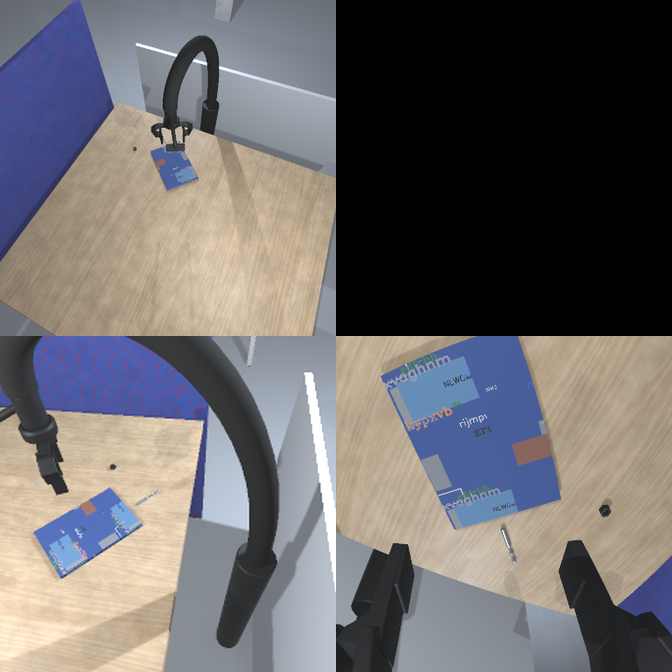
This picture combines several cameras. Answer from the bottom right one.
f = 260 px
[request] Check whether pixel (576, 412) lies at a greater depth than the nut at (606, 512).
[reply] No
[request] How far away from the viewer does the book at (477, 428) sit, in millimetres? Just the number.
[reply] 294
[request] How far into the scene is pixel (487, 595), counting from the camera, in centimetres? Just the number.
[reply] 82.8
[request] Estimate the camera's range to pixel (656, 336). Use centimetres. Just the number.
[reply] 25.3
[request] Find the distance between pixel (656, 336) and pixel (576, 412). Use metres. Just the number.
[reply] 0.158
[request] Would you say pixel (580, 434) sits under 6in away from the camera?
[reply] No
